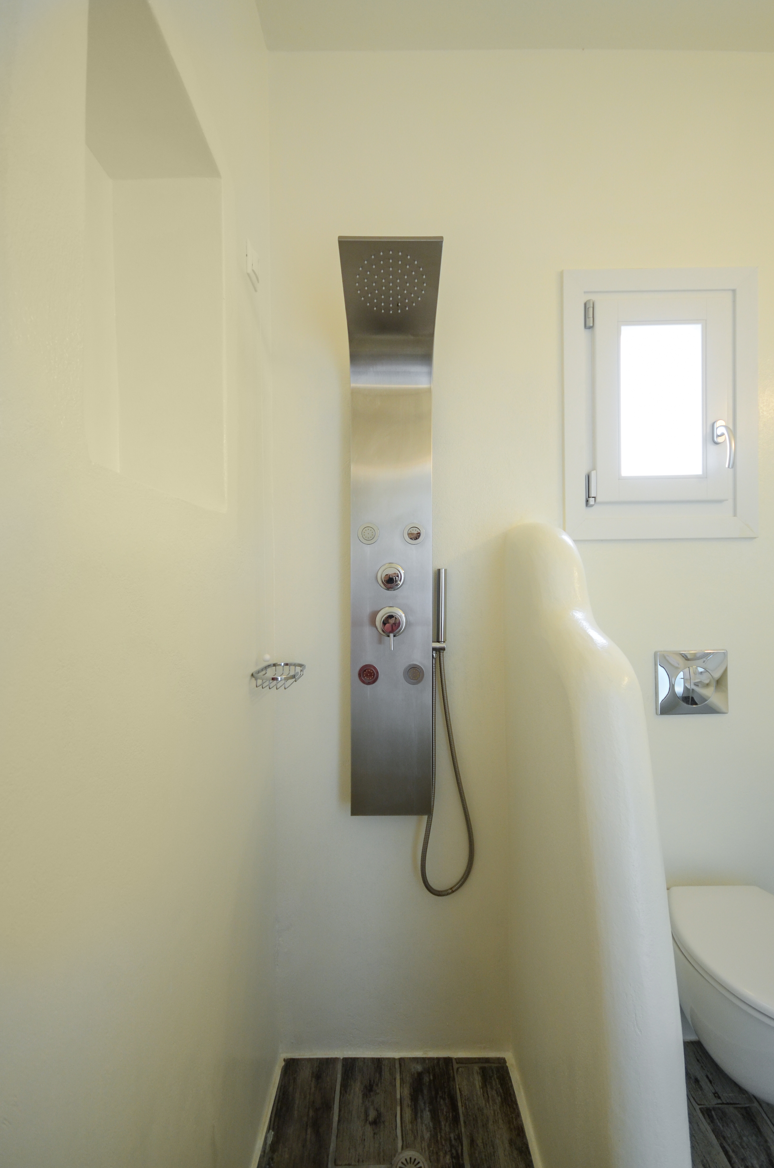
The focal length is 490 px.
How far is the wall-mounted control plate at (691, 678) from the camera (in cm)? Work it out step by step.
Edge pixels: (655, 682), (727, 682)
Actual span ≈ 19.6 cm
Span in the image = 727 - 655 = 72 px
Depth = focal length * actual span / span in the image = 490 * 19.6 / 72 = 133.4 cm
